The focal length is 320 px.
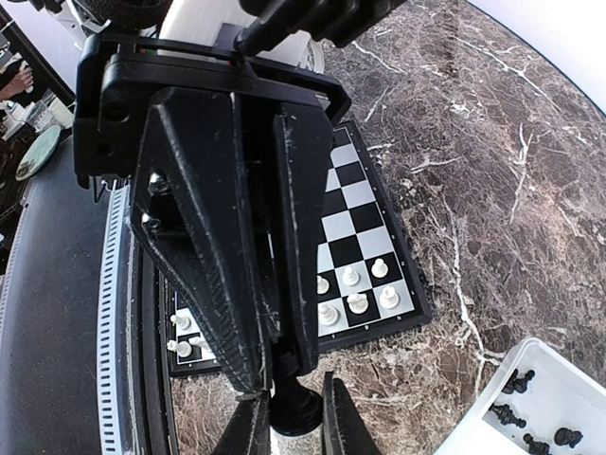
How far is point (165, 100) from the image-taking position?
0.234 ft

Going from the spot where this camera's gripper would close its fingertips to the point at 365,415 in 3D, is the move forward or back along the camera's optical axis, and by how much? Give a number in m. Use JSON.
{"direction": "forward", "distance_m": 0.169}

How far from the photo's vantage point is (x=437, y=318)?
287mm

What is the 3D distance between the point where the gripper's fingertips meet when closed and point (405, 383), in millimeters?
221

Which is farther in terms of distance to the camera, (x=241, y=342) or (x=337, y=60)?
(x=337, y=60)

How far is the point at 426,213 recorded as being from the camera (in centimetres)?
34.4

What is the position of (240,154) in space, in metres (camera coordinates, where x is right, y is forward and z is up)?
(-0.014, 0.079, 0.018)

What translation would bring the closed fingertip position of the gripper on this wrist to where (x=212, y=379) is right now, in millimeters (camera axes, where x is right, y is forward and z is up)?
(-89, 225, -112)

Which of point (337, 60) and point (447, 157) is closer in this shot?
point (447, 157)

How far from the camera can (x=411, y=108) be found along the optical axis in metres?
0.427

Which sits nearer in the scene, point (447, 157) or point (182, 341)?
point (182, 341)

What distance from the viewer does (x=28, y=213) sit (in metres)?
0.616

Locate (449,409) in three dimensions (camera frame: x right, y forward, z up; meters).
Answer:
(0.142, 0.242, -0.166)

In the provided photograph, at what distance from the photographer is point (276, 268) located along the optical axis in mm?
86

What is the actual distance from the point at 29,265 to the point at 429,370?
0.726 m

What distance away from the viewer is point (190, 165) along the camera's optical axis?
0.072 metres

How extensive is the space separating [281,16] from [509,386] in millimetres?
315

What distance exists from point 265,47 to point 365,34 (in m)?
0.599

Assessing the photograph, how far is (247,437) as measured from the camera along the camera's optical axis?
62mm

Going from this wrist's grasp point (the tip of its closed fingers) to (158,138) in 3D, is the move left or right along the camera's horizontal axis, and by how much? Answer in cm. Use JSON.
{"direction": "left", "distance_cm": 3.4}

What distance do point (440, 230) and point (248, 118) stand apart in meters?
0.296

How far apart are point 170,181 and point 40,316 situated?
0.582 meters

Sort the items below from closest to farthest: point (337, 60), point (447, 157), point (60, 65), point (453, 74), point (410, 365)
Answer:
point (410, 365) → point (447, 157) → point (453, 74) → point (337, 60) → point (60, 65)

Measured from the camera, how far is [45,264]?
500 millimetres

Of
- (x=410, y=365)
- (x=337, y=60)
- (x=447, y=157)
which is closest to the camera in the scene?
(x=410, y=365)

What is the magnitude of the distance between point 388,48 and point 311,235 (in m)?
0.566

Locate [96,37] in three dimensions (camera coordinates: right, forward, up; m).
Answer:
(-0.057, 0.071, 0.055)
